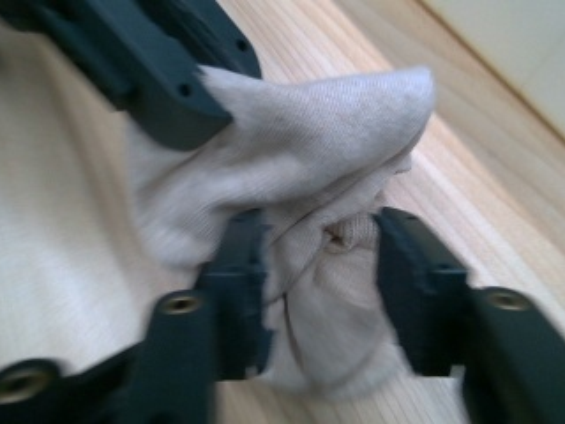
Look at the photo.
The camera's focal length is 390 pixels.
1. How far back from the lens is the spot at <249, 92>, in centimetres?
7.9 cm
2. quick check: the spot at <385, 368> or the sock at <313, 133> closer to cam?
the sock at <313, 133>
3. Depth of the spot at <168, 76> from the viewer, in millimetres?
77 mm
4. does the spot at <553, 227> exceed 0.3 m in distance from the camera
no
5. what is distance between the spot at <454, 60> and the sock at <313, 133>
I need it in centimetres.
13.9 cm
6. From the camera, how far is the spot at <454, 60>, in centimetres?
18.4 cm
